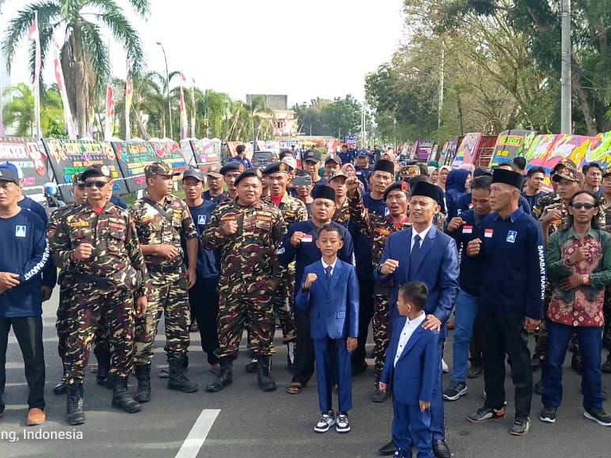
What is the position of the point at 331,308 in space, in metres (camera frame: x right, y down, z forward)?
(0.20, 0.61, 4.99)

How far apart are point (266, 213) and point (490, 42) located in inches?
1121

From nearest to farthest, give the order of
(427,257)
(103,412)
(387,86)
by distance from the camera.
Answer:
(427,257)
(103,412)
(387,86)

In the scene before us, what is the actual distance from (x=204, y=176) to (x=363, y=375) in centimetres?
265

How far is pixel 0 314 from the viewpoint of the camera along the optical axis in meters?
5.04

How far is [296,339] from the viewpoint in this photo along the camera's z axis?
19.5 feet

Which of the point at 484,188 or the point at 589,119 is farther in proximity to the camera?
the point at 589,119

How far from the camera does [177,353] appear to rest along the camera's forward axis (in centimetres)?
591

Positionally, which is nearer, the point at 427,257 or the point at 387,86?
the point at 427,257

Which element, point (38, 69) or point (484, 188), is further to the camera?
point (38, 69)

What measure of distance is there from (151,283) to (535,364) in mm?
3685

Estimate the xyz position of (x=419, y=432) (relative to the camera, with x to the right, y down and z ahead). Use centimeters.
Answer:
(73, 129, 412)

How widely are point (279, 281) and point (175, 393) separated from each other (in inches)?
52.2

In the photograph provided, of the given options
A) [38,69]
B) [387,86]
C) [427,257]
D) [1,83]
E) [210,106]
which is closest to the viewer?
[427,257]

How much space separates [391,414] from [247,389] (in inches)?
55.2

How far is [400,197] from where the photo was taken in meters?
5.30

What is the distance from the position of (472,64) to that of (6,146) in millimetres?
26020

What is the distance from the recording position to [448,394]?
17.9 ft

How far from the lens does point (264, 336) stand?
19.5 ft

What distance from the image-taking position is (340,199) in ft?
20.3

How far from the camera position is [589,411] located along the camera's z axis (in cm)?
491

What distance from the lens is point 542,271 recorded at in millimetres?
4597

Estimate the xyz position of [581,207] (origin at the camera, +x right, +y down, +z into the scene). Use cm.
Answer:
(206, -16, 472)
